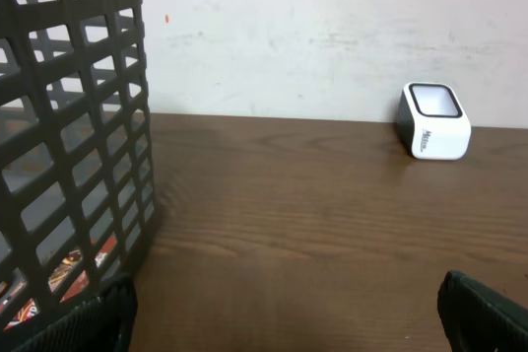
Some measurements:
For the grey basket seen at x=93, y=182, what's the left/right correction for the gripper? A rough figure will do.
left: 12 cm
would 4 cm of forward travel leave the gripper short of the grey basket
Answer yes or no.
yes
